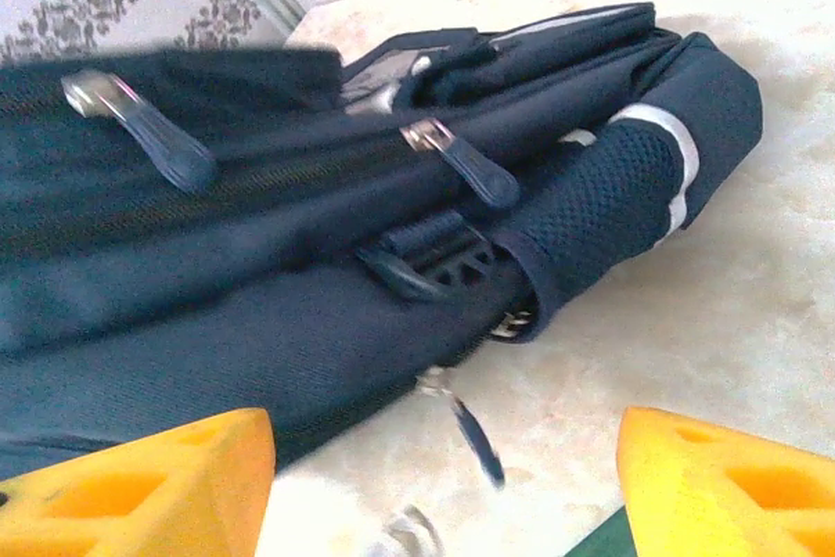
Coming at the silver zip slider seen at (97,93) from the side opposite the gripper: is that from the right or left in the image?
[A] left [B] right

A

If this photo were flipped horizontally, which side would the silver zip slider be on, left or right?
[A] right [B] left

A

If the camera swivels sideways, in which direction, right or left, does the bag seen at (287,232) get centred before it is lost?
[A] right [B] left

B

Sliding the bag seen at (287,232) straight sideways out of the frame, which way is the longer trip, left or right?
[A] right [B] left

A

